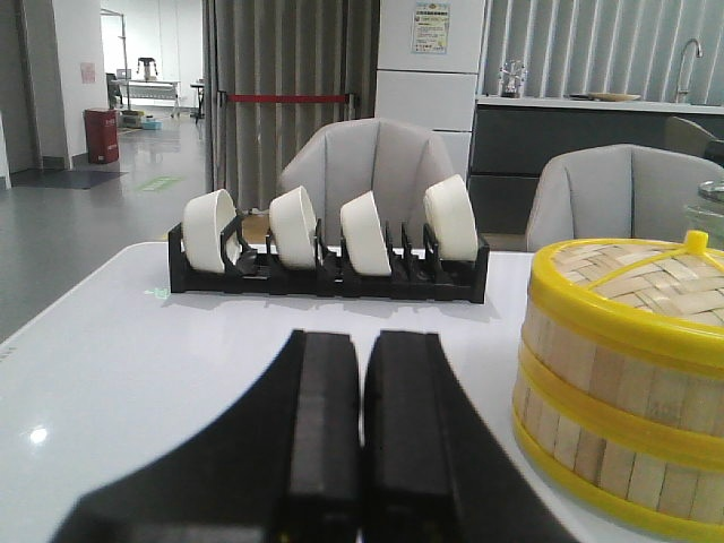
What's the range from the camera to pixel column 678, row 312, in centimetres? 33.7 cm.
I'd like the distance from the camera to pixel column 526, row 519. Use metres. 0.069 m.
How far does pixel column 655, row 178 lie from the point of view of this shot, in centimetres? 109.7 cm.
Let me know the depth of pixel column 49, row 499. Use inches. 14.2 in.
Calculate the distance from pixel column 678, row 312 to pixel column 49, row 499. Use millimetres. 412 mm.
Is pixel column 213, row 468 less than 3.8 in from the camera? Yep.
